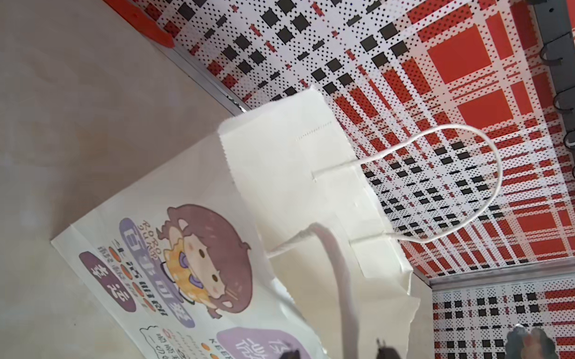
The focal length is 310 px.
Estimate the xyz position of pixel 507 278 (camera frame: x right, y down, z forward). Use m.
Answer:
(0.637, 0.267, 0.808)

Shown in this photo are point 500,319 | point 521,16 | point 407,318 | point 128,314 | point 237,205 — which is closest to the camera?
point 237,205

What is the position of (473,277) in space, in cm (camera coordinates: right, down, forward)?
(57.0, 28.0, 86.8)

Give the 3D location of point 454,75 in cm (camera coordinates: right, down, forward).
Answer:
(25.9, -15.0, 45.4)

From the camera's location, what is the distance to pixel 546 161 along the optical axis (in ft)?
1.695

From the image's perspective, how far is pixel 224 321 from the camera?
227 mm

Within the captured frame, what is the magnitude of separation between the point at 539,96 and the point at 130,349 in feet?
2.066

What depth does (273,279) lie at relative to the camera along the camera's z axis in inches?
6.80

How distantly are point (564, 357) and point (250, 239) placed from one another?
2.990ft

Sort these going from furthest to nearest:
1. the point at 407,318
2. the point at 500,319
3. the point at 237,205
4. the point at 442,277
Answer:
the point at 442,277 > the point at 500,319 > the point at 407,318 > the point at 237,205

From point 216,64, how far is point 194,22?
0.070m

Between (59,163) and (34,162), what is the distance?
0.019 metres

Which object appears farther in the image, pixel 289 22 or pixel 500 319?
pixel 500 319

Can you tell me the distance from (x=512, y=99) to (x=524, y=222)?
369mm

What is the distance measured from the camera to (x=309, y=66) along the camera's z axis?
525 millimetres

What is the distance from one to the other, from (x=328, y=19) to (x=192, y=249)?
376mm

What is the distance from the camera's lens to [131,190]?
222 mm

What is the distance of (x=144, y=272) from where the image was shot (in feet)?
0.857

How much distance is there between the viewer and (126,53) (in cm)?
45.9

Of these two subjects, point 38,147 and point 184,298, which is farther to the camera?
point 38,147

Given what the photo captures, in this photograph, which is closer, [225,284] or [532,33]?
[225,284]

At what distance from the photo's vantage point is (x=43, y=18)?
406 millimetres

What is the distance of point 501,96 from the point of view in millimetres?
453
